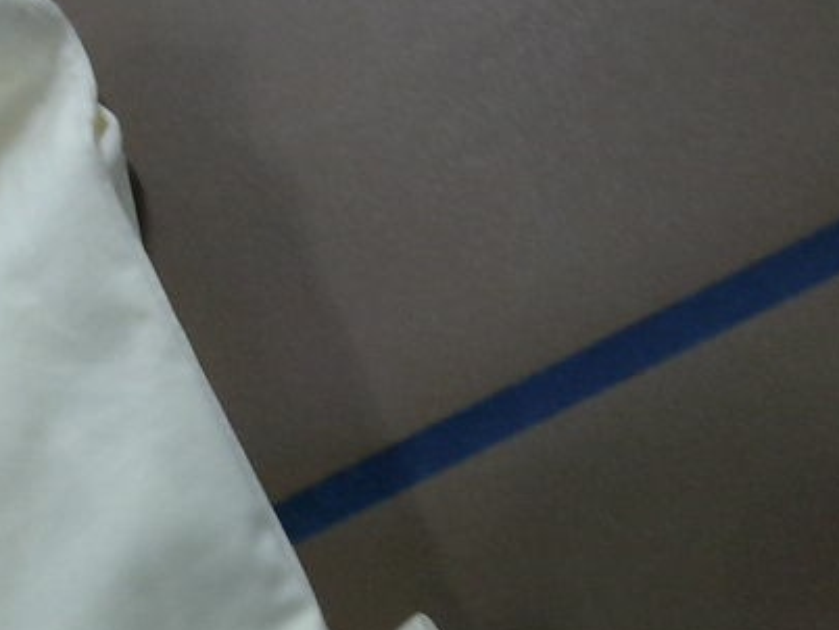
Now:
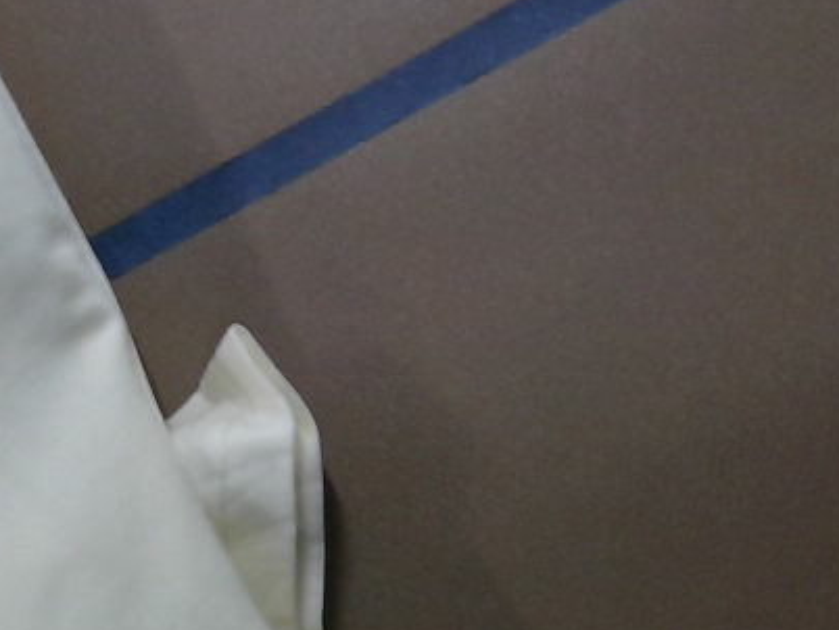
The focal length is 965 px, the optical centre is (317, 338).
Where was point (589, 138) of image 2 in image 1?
[733, 439]
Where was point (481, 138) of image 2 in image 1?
[633, 433]
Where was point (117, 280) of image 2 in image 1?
[299, 545]
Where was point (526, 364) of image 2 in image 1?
out of view
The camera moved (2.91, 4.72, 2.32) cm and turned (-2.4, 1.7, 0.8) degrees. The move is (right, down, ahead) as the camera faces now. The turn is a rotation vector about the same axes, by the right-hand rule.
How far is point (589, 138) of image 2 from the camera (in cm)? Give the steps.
In image 1: (733, 439)
Lens distortion: small
With the camera's turn undone = (733, 439) rotated by (2.4, -1.7, -0.8) degrees = (699, 392)
Disparity in y = 392 − 138 = 254 px
Pixels from centre = 392 − 338 = 54 px
Depth = (focal length × move down − pixels from centre × move ahead) / disparity = (965 × 4.72 − 54 × 2.32) / 254 = (4554.8 − 125.28) / 254 = 4429.52 / 254 = 17.4 cm
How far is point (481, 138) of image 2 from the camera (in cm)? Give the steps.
In image 1: (633, 433)
Lens distortion: small
With the camera's turn undone = (633, 433) rotated by (2.4, -1.7, -0.8) degrees = (602, 387)
Disparity in y = 387 − 138 = 249 px
Pixels from centre = 387 − 338 = 49 px
Depth = (focal length × move down − pixels from centre × move ahead) / disparity = (965 × 4.72 − 49 × 2.32) / 249 = (4554.8 − 113.68) / 249 = 4441.12 / 249 = 17.8 cm
